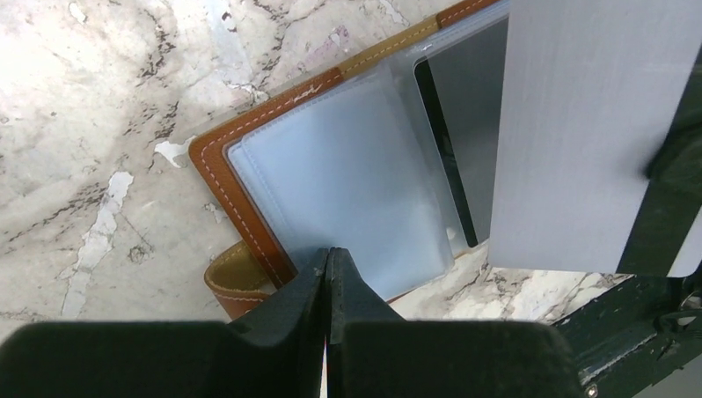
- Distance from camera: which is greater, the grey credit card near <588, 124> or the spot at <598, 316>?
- the spot at <598, 316>
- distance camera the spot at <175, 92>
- about 120 mm
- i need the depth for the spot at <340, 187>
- about 143 mm
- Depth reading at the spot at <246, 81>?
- about 127 mm
